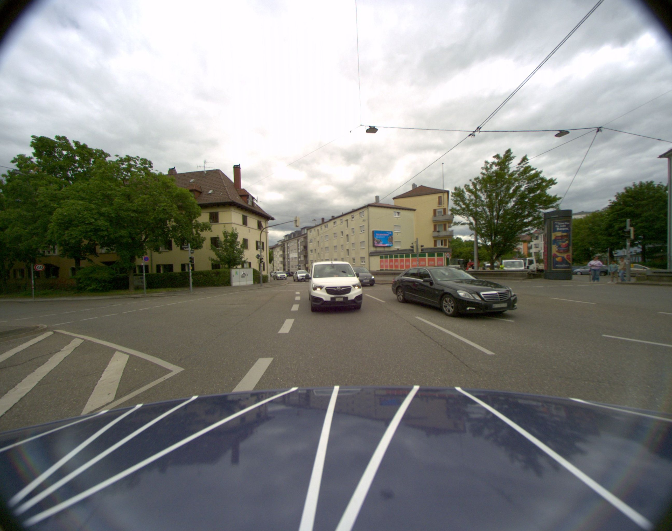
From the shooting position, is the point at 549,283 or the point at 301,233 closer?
the point at 549,283

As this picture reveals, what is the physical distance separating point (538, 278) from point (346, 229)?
1370 inches

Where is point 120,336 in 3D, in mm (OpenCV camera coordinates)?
(-5937, 1880, 6475)

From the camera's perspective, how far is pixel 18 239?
19.1 m

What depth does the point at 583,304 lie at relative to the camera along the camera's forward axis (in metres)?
8.33

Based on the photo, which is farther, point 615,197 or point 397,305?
point 615,197

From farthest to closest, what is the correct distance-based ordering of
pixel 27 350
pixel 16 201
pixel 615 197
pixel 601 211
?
pixel 601 211 → pixel 615 197 → pixel 16 201 → pixel 27 350

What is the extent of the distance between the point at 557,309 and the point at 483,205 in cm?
1391

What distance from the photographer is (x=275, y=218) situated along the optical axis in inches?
1432

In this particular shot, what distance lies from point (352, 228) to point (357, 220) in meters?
2.56

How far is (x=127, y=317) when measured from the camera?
9707 millimetres

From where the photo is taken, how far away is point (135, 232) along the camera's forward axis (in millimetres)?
18680

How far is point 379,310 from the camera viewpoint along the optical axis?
8.47 metres

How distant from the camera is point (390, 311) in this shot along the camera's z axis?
818cm

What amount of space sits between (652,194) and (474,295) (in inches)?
2065

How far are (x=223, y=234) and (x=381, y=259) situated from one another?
24.1 m

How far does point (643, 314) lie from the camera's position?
22.0 feet

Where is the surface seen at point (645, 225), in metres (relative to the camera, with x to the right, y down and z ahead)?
(43.49, -6.06, 33.31)

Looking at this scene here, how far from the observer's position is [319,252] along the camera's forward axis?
2466 inches

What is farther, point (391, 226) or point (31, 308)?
point (391, 226)

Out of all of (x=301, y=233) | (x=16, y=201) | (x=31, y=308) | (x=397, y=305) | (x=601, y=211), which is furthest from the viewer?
(x=301, y=233)

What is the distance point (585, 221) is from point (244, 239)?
218 ft

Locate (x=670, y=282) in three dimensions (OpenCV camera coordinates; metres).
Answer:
(15.87, 0.67, 11.26)
